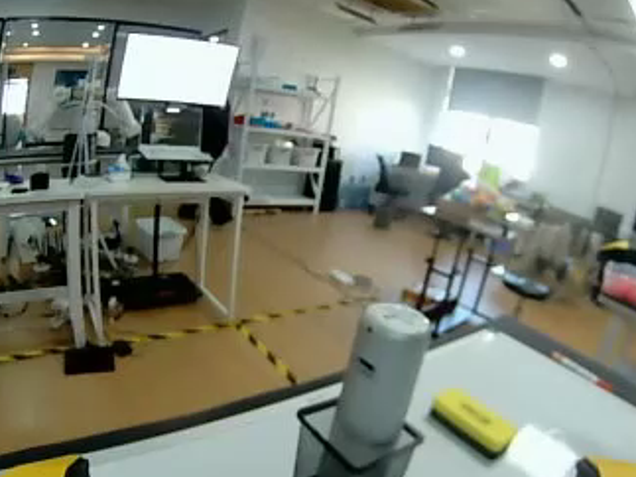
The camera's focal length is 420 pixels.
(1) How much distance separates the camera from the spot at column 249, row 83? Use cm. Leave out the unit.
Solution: 453.7
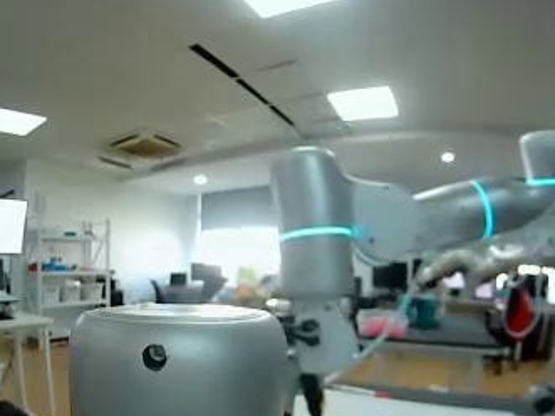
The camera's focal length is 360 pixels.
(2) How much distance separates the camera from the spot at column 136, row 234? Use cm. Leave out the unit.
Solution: 549.7
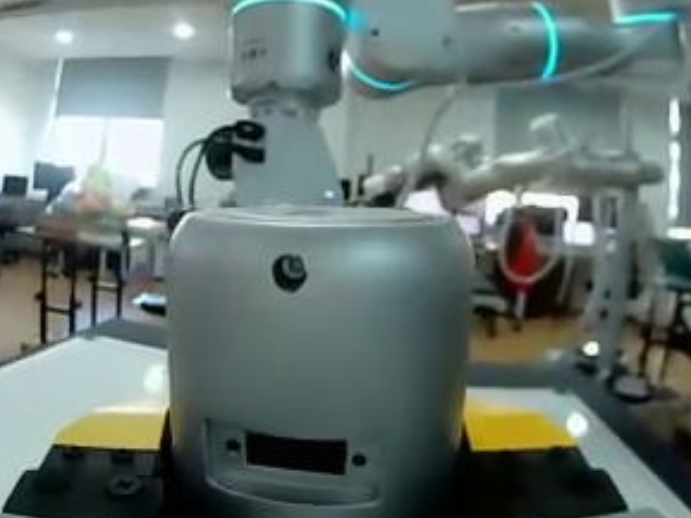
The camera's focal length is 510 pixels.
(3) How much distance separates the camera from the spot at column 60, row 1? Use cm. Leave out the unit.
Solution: 359.1
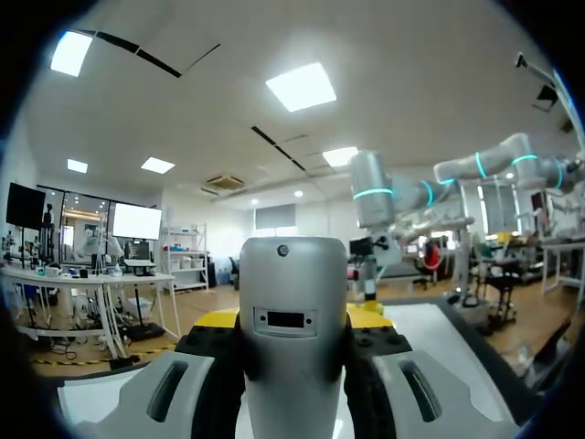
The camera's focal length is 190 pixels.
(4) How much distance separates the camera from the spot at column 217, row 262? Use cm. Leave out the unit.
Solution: 526.9
